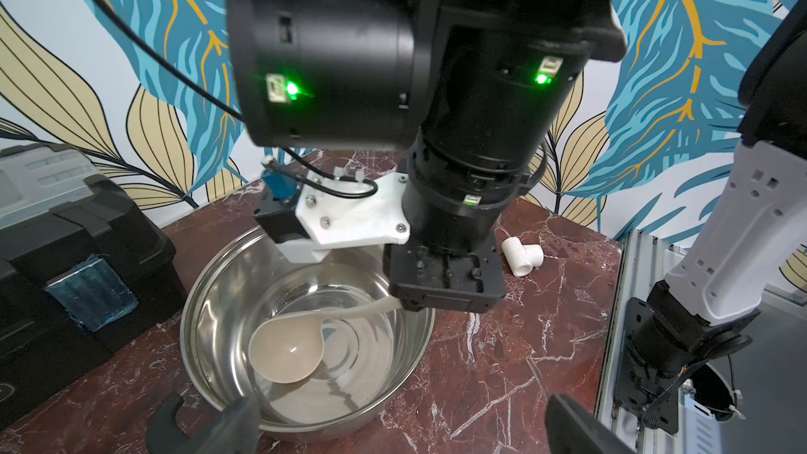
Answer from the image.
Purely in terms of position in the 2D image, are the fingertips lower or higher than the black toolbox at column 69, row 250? lower
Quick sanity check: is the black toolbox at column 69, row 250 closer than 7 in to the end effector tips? no
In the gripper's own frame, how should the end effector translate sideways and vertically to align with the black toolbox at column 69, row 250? 12.6 in left / 2.1 in down
